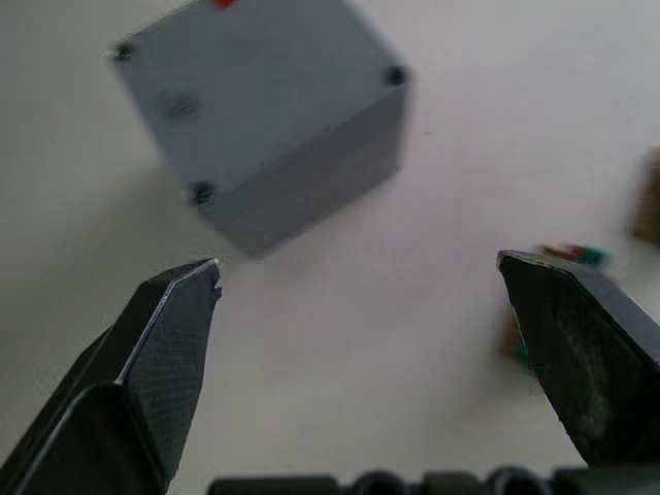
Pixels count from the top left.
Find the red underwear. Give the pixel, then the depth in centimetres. Red underwear not found.
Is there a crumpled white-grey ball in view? No.
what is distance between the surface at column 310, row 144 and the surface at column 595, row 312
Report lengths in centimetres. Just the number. 8.3
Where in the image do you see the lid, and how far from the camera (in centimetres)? column 258, row 92, 12.3 centimetres
